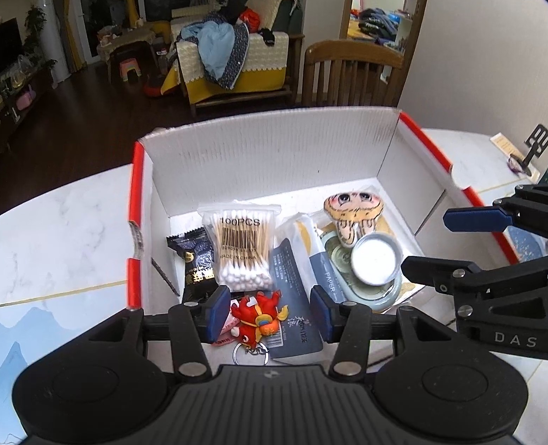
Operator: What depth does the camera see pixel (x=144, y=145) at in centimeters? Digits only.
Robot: 20.6
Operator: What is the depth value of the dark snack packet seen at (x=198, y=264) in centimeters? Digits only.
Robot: 21.7
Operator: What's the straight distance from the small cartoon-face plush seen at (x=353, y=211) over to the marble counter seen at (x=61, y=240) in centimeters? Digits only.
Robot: 34.4
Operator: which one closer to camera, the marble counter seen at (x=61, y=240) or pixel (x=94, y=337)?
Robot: pixel (x=94, y=337)
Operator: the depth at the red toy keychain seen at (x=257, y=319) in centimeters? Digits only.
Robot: 18.7
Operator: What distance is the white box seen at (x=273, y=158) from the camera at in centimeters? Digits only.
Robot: 26.9
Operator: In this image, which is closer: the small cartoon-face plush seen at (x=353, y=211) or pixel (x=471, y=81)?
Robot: small cartoon-face plush seen at (x=353, y=211)
